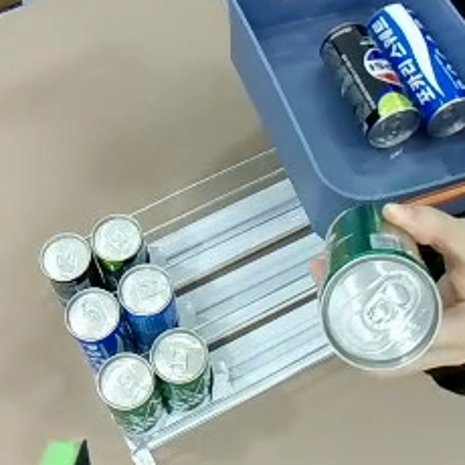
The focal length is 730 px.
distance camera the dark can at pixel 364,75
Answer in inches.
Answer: 24.5 in
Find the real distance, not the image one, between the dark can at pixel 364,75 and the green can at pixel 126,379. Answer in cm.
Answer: 34.0 cm
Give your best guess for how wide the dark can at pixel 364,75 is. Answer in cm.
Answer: 5.0 cm
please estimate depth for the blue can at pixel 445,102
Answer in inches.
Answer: 24.0 in
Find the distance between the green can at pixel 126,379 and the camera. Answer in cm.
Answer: 62.8 cm
